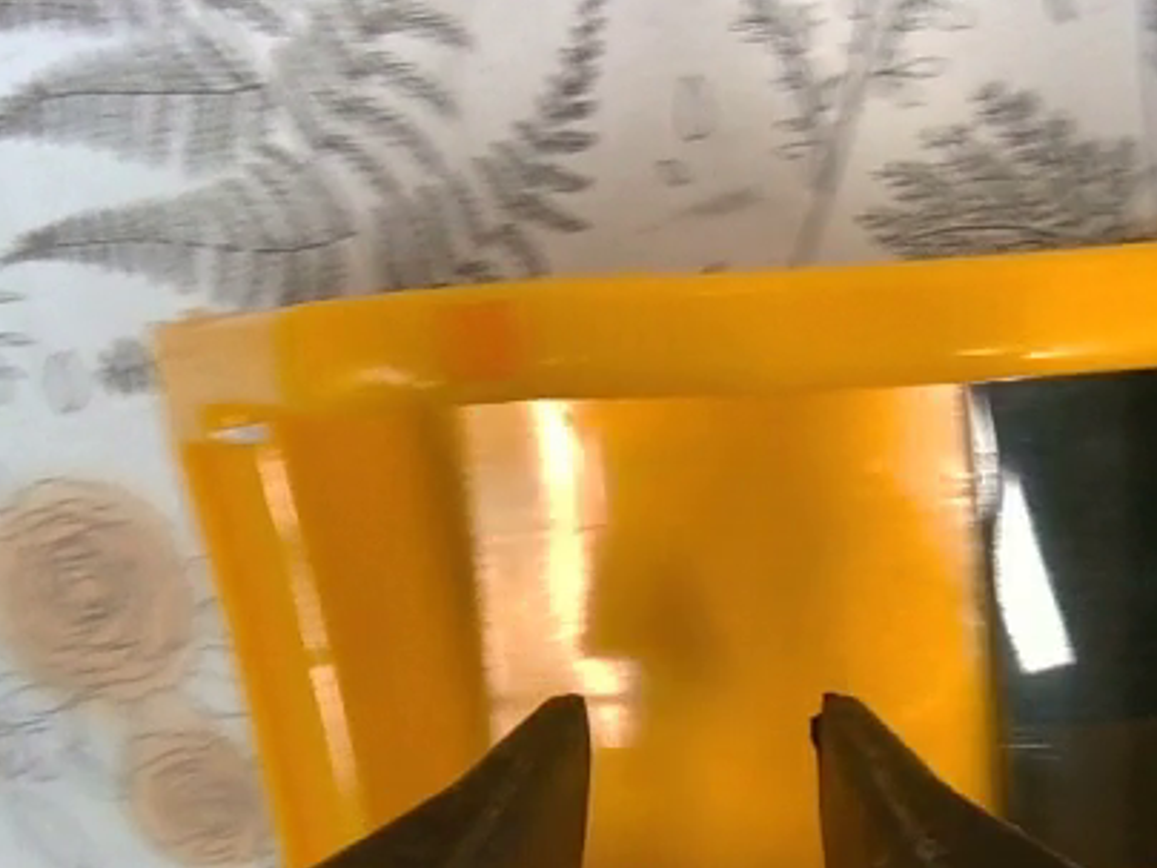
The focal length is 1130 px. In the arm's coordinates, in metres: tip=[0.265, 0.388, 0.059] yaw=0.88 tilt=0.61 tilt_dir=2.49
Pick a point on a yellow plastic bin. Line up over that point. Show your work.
Yellow plastic bin: at (668, 499)
Where the gripper would land: (710, 633)
Offset right in the image ≈ -0.006 m
Offset up in the image ≈ 0.023 m
Image right, in the arm's axes = (cos(yaw), sin(yaw)) = (cos(0.88), sin(0.88)) = (0.637, 0.771)
Image up, in the arm's axes = (-sin(yaw), cos(yaw)) = (-0.771, 0.637)
Move = offset right · image right + offset up · image up = -0.006 · (0.637, 0.771) + 0.023 · (-0.771, 0.637) = (-0.022, 0.010) m
Target = tip + move = (0.265, 0.388) + (-0.022, 0.010) = (0.243, 0.398) m
Length of the move = √((-0.022)² + 0.010²) = 0.024 m
Already lined up (within 0.02 m)? 0.024 ≥ 0.02, so no
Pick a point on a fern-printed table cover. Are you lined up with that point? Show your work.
Fern-printed table cover: at (101, 107)
Where the gripper would land: (710, 633)
Offset right in the image ≈ -0.091 m
Offset up in the image ≈ 0.083 m
Image right, in the arm's axes = (cos(yaw), sin(yaw)) = (cos(0.88), sin(0.88)) = (0.637, 0.771)
Image up, in the arm's axes = (-sin(yaw), cos(yaw)) = (-0.771, 0.637)
Move = offset right · image right + offset up · image up = -0.091 · (0.637, 0.771) + 0.083 · (-0.771, 0.637) = (-0.122, -0.017) m
Target = tip + move = (0.265, 0.388) + (-0.122, -0.017) = (0.143, 0.371) m
Length of the move = √((-0.122)² + (-0.017)²) = 0.123 m
Lined up (within 0.02 m)? 0.123 ≥ 0.02, so no
